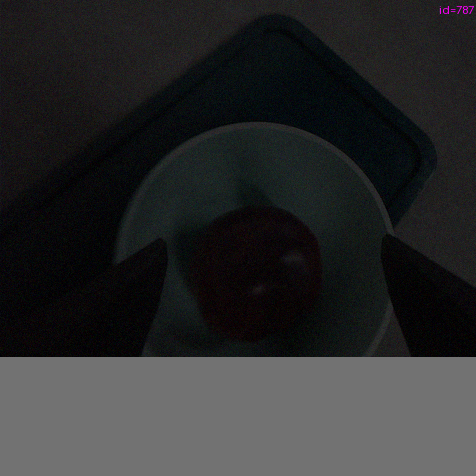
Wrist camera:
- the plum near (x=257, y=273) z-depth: 160 mm
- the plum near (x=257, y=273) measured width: 60 mm
